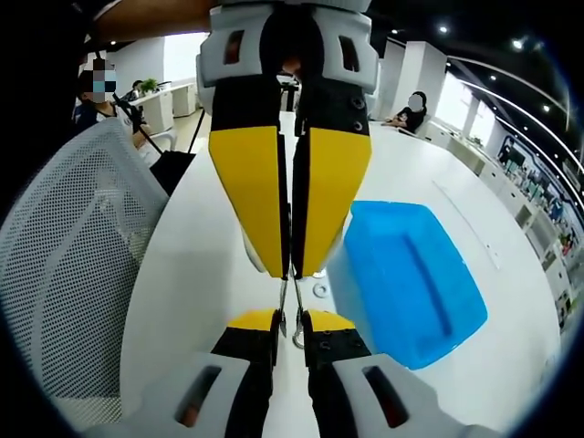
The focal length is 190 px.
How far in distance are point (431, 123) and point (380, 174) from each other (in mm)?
3699

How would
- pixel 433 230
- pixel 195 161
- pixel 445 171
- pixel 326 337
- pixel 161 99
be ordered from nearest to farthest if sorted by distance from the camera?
1. pixel 326 337
2. pixel 433 230
3. pixel 195 161
4. pixel 445 171
5. pixel 161 99

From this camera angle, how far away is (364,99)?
2.14 inches

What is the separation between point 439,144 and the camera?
2335 mm

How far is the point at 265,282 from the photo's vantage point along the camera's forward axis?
17.5 cm

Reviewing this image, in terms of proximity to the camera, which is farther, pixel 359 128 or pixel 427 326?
pixel 427 326

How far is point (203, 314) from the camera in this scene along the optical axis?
0.465 feet

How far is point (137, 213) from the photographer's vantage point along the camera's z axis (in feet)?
0.660

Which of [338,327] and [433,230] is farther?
[433,230]

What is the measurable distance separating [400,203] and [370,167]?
0.215m

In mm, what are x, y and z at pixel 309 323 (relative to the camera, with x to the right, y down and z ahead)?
(8, 50, 87)

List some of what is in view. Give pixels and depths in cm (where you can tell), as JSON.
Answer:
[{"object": "container", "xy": [411, 275], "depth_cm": 19.4}, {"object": "thin metal tweezers", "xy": [297, 300]}, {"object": "washer", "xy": [319, 290], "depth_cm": 17.5}]

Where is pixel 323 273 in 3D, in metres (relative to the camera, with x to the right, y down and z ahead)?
(0.030, 0.051, 0.189)

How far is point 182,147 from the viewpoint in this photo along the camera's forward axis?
80.66 inches

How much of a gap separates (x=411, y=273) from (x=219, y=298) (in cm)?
21.1

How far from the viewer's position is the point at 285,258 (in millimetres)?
61

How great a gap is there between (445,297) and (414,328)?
0.060m

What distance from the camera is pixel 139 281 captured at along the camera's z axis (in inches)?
5.76
